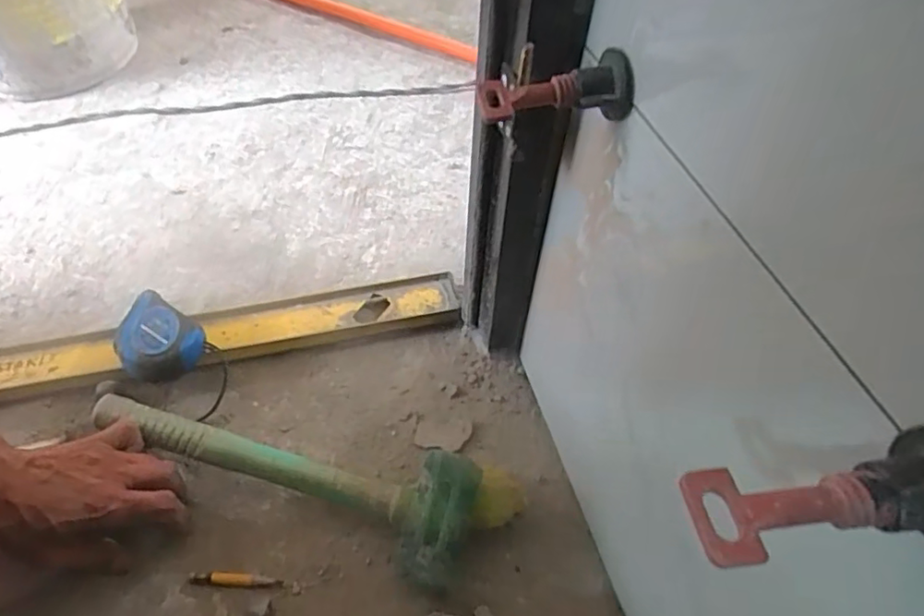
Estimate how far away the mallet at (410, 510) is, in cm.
46.4
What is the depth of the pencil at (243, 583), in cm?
44.4
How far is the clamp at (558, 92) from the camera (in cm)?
29.1
